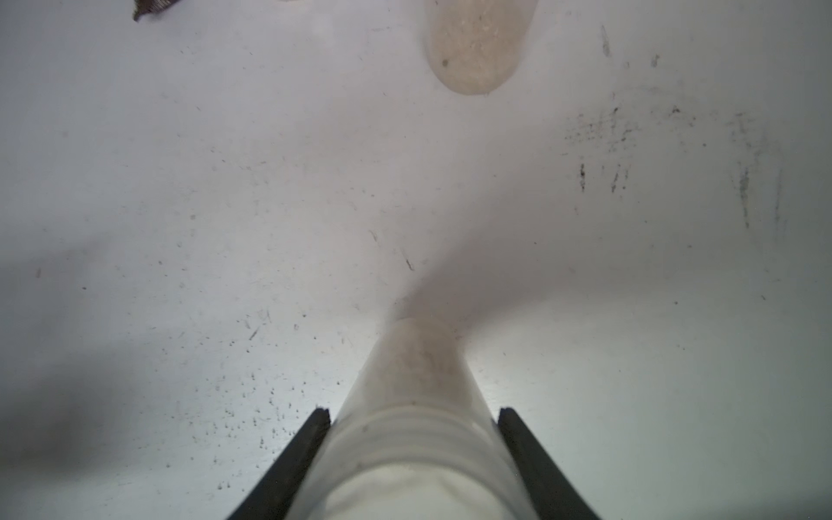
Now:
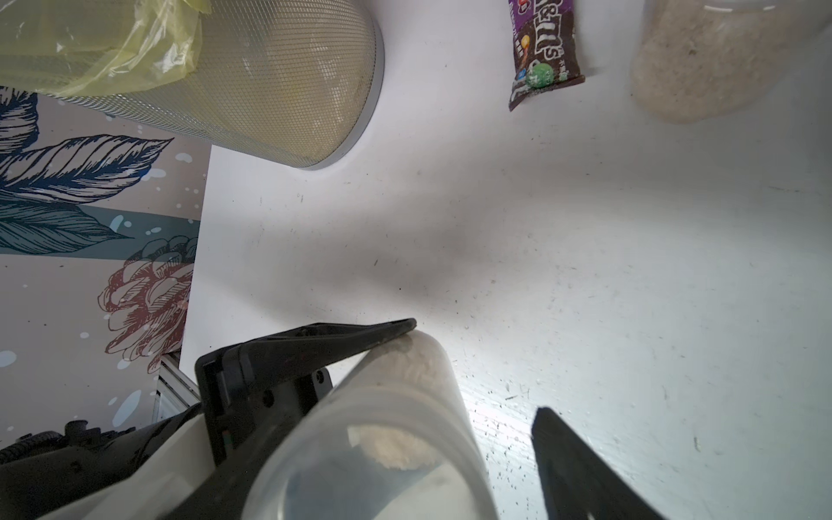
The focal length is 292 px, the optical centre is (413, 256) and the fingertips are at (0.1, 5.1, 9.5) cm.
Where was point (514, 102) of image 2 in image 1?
[147, 16]
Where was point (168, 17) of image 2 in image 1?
out of view
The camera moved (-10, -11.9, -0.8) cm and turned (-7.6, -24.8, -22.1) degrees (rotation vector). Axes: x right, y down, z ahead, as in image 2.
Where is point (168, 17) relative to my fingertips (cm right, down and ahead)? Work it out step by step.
Same point in image 1: out of view, so can't triangulate
Estimated depth ≈ 17.7 cm
Right of the camera ≈ -14.9 cm
Down from the camera ≈ -13.6 cm
Offset = (right, down, depth) - fingertips = (-14.9, -13.6, 17.7) - (0.1, 5.1, 9.5) = (-15.0, -18.7, 8.2) cm
If I closed now, would that point be between the fingertips? no
